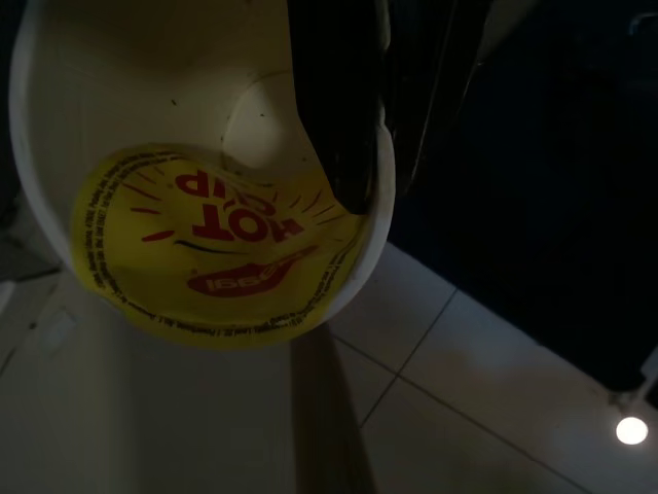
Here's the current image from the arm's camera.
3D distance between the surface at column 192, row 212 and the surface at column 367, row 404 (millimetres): 673
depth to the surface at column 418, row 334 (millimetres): 704
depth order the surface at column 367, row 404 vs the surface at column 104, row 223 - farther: surface at column 367, row 404
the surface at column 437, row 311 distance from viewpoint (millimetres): 696
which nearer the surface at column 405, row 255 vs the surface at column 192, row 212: surface at column 192, row 212
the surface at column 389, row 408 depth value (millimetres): 724
